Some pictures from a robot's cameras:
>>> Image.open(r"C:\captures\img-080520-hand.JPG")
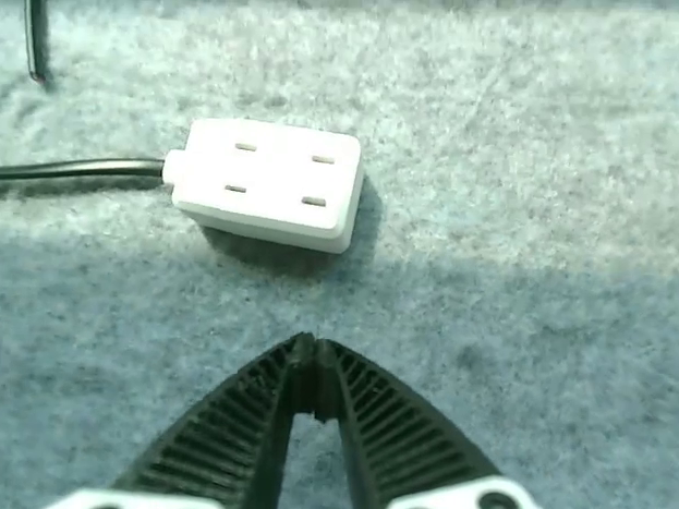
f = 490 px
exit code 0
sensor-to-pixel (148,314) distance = 14.5 centimeters.
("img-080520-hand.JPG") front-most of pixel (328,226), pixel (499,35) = Pixel (328,226).
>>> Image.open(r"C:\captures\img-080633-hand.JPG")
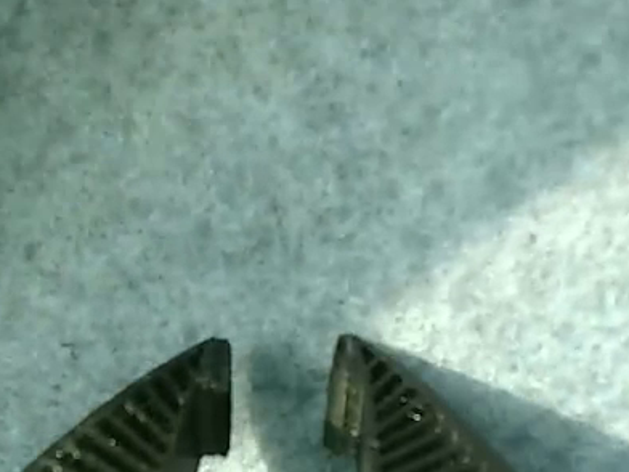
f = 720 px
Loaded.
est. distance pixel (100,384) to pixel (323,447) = 4.2 centimeters.
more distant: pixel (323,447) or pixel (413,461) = Pixel (323,447).
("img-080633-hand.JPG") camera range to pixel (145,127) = 12.6 centimeters.
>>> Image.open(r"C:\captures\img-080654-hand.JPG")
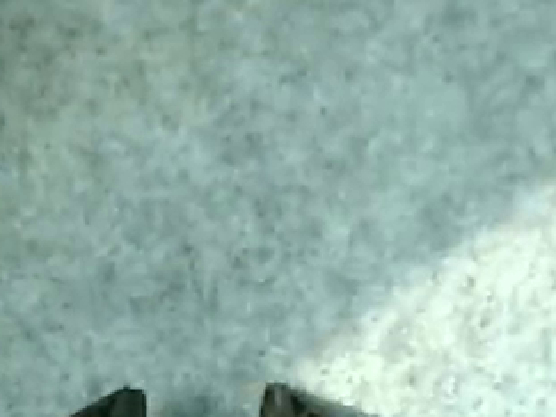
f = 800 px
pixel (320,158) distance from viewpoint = 12.0 centimeters.
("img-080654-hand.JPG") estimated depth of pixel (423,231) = 11.8 centimeters.
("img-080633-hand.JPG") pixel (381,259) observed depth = 12.1 centimeters.
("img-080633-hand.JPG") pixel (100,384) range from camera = 13.1 centimeters.
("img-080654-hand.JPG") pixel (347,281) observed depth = 11.9 centimeters.
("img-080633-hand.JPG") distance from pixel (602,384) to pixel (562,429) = 1.0 centimeters.
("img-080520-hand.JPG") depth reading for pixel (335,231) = 13.1 centimeters.
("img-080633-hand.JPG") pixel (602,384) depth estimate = 11.6 centimeters.
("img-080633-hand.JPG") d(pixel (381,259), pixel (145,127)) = 4.7 centimeters.
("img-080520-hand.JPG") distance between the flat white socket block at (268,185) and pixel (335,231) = 2.2 centimeters.
